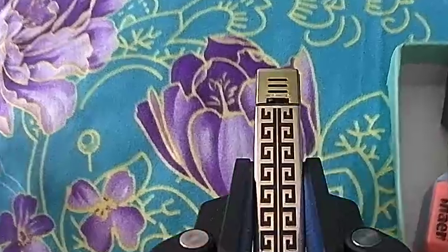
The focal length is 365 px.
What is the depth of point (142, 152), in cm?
16.8
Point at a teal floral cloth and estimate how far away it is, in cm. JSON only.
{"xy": [156, 24], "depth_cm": 20.9}
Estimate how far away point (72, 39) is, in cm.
21.1
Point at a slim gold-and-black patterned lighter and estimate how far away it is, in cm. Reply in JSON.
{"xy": [279, 131], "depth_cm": 12.0}
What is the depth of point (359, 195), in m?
0.15
